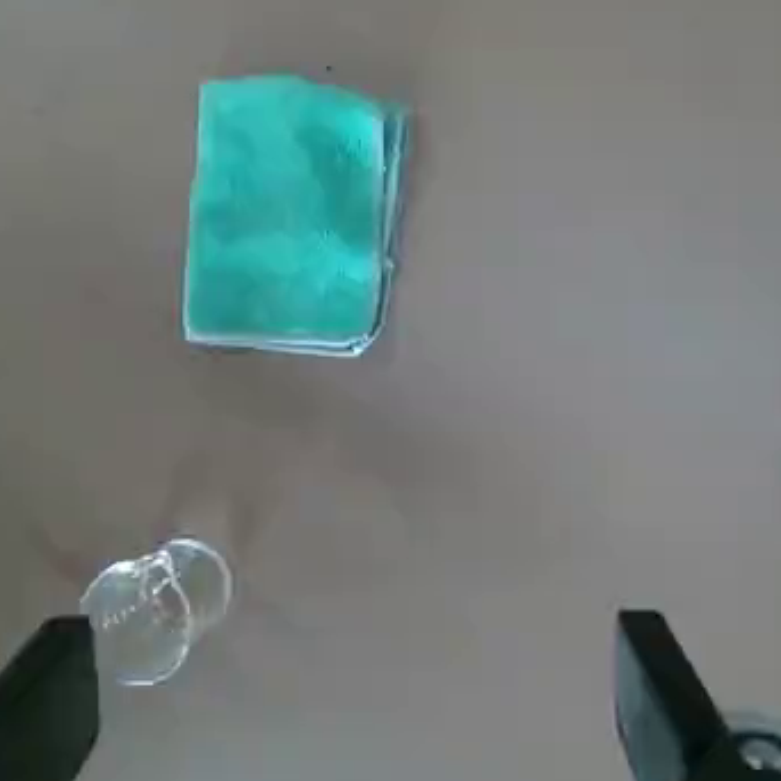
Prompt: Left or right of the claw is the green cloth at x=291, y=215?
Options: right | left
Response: left

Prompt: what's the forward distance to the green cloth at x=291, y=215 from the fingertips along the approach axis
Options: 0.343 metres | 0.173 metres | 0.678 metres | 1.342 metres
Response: 0.343 metres

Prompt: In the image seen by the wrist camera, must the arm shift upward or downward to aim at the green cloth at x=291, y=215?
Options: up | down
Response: up

